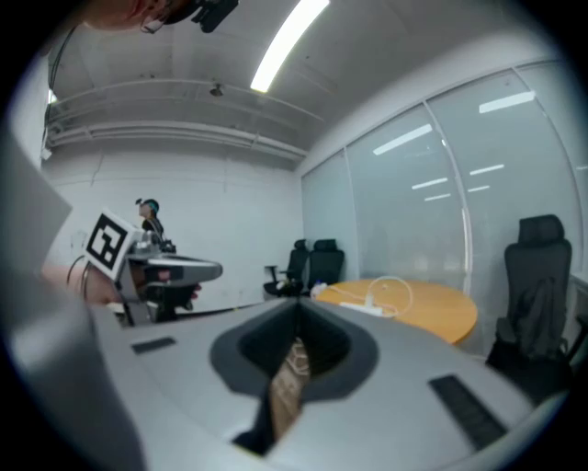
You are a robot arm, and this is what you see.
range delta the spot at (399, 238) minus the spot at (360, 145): -0.3 meters
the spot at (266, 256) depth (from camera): 2.3 meters
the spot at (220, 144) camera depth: 2.0 meters
